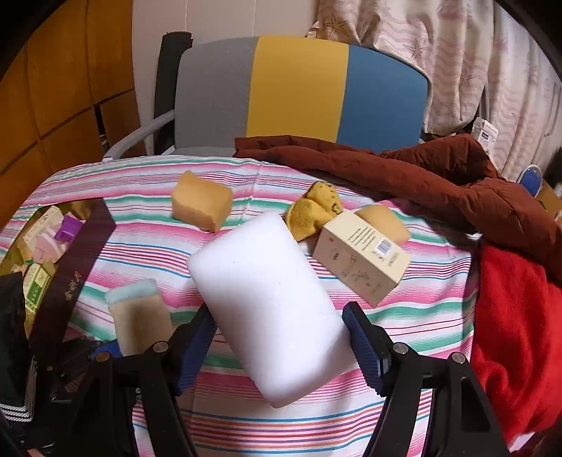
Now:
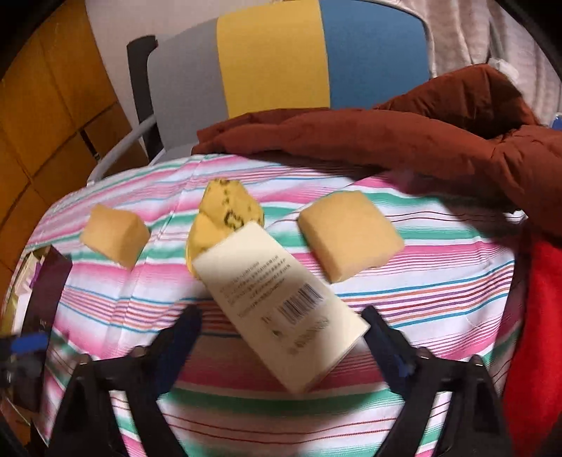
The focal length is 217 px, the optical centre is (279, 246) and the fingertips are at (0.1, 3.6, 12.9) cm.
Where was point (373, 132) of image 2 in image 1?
[395, 173]
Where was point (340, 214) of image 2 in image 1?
[379, 216]
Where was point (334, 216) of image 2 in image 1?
[376, 217]
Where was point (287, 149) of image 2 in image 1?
[335, 173]
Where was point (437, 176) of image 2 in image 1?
[426, 205]
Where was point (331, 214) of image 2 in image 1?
[374, 216]
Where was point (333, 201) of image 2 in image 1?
[374, 209]
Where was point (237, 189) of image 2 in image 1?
[333, 190]
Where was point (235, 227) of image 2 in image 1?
[337, 212]
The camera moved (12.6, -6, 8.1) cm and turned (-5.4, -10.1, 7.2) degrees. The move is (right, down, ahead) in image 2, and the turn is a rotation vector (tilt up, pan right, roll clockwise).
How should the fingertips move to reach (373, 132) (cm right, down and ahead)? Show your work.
Match in image 1: (395, 173)
Lens distortion: too large to triangulate
Depth by eye ≈ 16.2 cm
Right of the camera ≈ 8.5 cm
Down from the camera ≈ -10.3 cm
Offset = (right, down, depth) - fingertips = (8.5, -10.3, 16.2) - (0.1, 3.6, 12.9) = (8.4, -13.9, 3.3) cm
Is that point where the fingertips would close? no
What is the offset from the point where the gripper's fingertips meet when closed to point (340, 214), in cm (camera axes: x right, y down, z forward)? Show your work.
Match in image 1: (379, 216)
Lens distortion: too large to triangulate
Depth by eye ≈ 15.1 cm
Right of the camera ≈ 4.4 cm
Down from the camera ≈ -2.3 cm
Offset = (right, down, depth) - fingertips = (4.4, -2.3, 15.1) - (0.1, 3.6, 12.9) = (4.3, -5.9, 2.2) cm
Is that point where the fingertips would close? no
